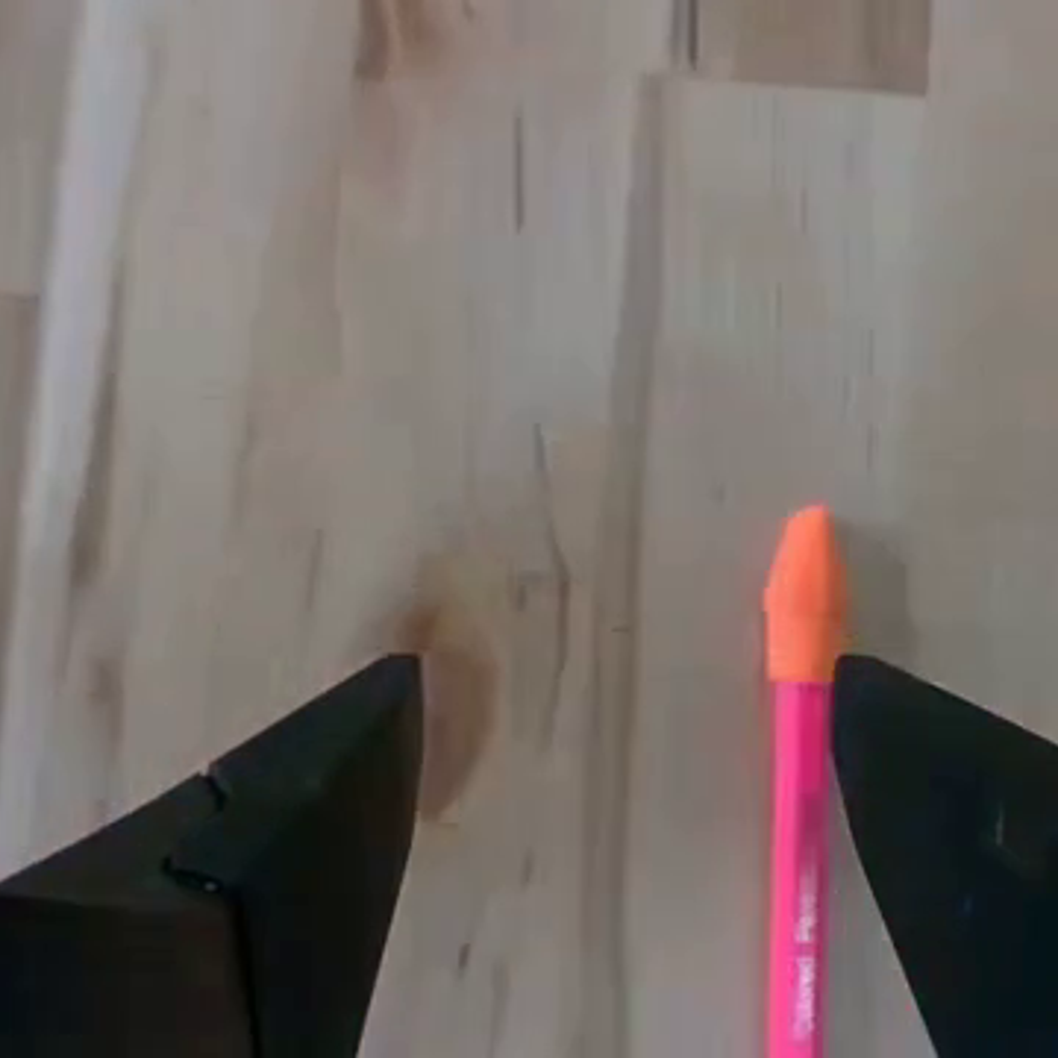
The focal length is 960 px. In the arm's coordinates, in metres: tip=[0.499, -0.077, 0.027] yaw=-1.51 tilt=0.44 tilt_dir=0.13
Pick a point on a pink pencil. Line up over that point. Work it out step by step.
Pink pencil: pixel (803, 601)
Going straight down, the gripper lands at: (636, 686)
Gap right in the picture ≈ 0.024 m
Gap up in the picture ≈ 0.013 m
Picture right, in the arm's axes = (cos(yaw), sin(yaw)) = (cos(-1.51), sin(-1.51)) = (0.061, -0.998)
Picture up, in the arm's axes = (-sin(yaw), cos(yaw)) = (0.998, 0.061)
Move = gap right × picture right + gap up × picture up = 0.024 × (0.061, -0.998) + 0.013 × (0.998, 0.061) = (0.014, -0.023) m
Target = tip + move = (0.499, -0.077) + (0.014, -0.023) = (0.513, -0.100) m
Length of the move = √(0.014² + (-0.023)²) = 0.027 m
Lined up before moving (within 0.02 m)? 0.027 ≥ 0.02, so no
